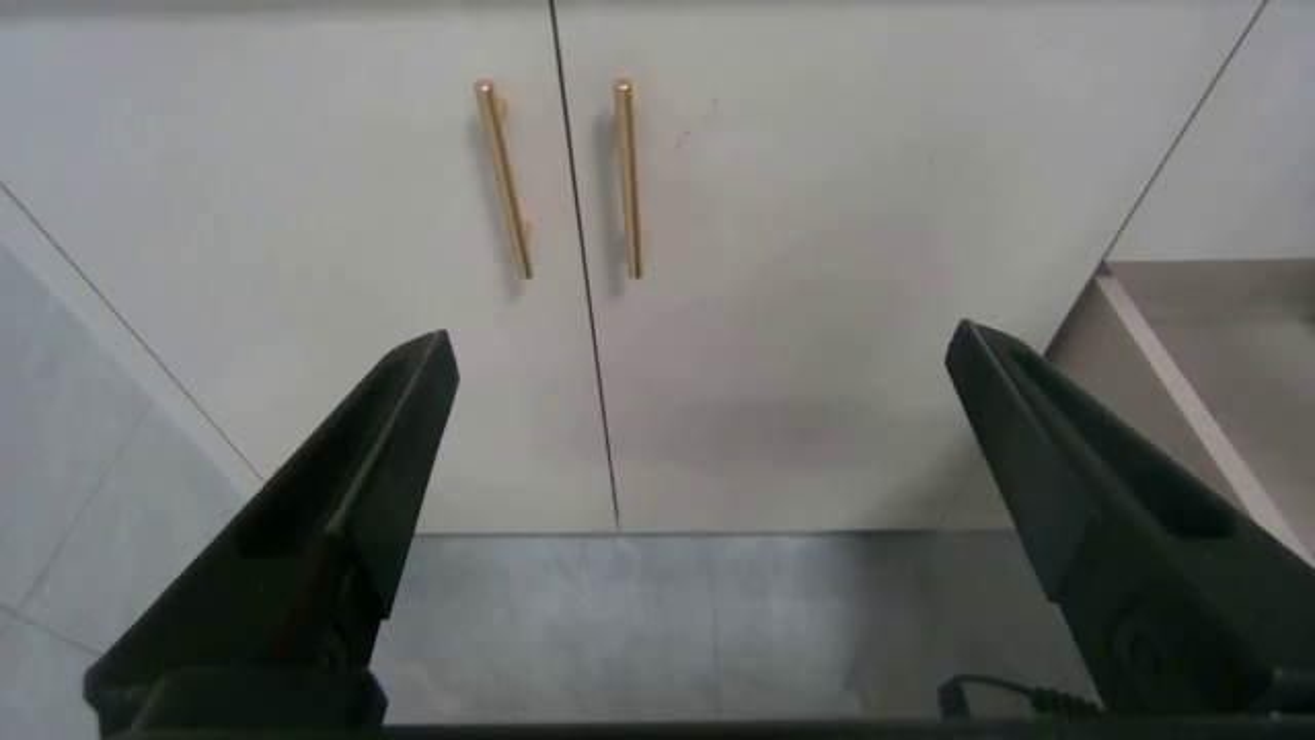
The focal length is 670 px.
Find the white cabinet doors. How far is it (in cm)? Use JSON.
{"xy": [555, 175], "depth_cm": 44.3}
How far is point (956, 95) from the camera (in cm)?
40.2
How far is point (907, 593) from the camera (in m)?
0.881
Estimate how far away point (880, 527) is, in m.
0.828
